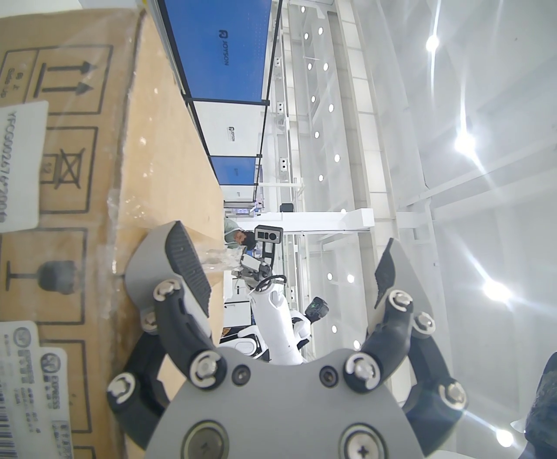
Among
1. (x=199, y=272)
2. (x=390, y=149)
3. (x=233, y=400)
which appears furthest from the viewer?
(x=390, y=149)

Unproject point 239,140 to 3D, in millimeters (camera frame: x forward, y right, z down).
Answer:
(3365, -715, -1450)

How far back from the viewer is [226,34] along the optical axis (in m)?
1.879

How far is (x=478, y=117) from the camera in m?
2.709

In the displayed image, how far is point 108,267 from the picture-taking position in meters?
0.070

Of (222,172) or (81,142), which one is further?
(222,172)

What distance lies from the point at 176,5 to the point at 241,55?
687mm

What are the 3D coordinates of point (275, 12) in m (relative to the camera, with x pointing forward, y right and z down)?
(1.845, -0.085, -2.052)

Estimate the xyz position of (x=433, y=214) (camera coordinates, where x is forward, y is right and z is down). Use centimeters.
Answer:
(349.6, 255.4, -26.1)

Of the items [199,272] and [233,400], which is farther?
[199,272]

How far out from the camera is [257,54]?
2100 millimetres

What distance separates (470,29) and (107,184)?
15.405 ft

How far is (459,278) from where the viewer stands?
3057 mm

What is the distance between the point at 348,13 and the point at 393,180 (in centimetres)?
442.4

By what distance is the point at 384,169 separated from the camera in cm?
449.0

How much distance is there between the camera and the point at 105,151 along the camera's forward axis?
0.071 metres

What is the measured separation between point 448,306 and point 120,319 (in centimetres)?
427.7

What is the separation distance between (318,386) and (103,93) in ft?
0.396

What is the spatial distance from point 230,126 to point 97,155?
3.406 m

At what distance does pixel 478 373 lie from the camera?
268.7 centimetres

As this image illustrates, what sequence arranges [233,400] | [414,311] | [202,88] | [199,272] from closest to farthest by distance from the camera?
[233,400] → [414,311] → [199,272] → [202,88]

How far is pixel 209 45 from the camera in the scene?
197.3 cm
